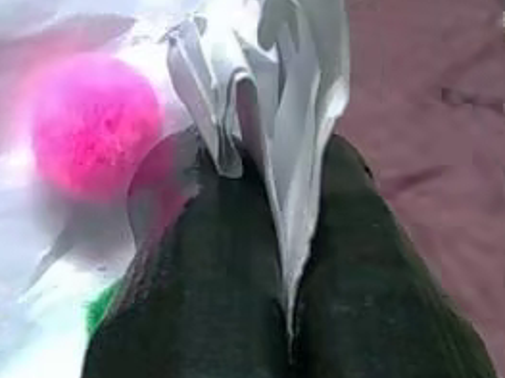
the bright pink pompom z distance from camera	107 mm.
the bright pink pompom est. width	18 mm.
